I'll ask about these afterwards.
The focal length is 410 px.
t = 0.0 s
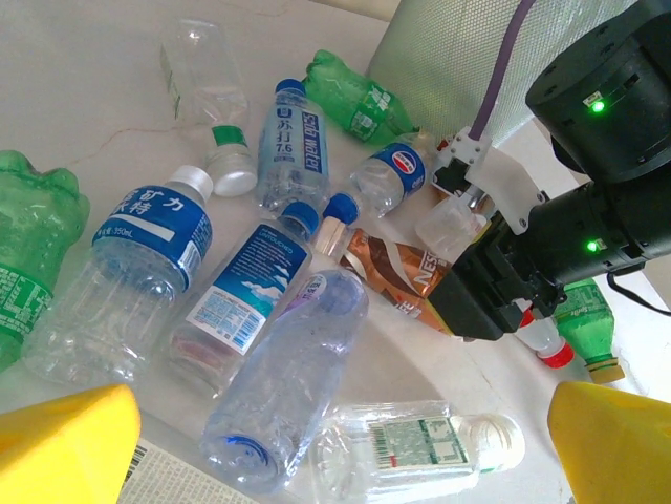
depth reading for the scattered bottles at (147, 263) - 23.8 centimetres
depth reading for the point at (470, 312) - 28.5 centimetres
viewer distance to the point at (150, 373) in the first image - 26.0 centimetres
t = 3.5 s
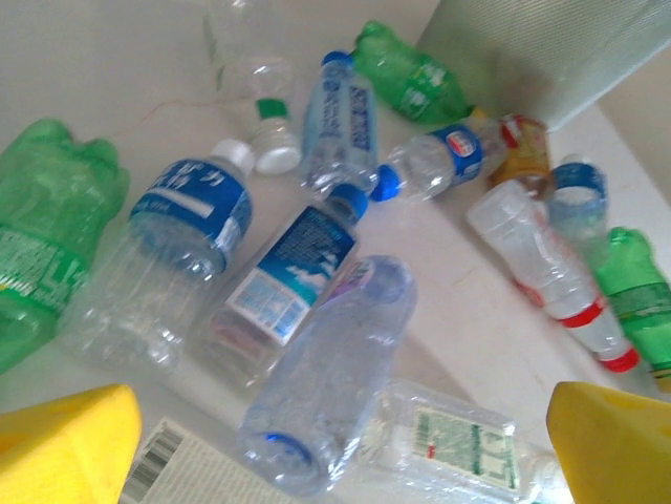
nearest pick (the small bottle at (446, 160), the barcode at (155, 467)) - the barcode
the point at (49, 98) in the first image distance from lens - 33.2 centimetres
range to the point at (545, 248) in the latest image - 35.4 centimetres
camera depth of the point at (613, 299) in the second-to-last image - 55.3 centimetres
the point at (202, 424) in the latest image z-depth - 18.8 centimetres
